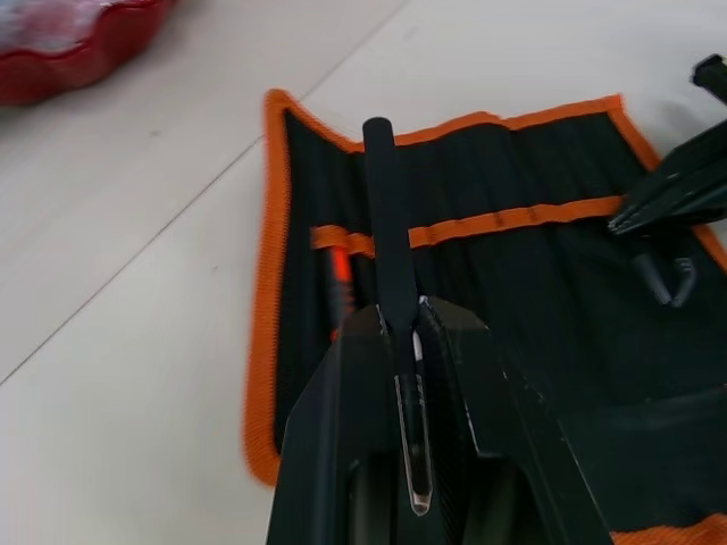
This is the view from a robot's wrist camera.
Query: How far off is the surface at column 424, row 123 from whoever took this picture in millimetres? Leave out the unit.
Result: 255
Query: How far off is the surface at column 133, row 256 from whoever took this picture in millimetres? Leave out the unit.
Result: 228
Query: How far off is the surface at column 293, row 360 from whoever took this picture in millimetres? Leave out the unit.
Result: 163
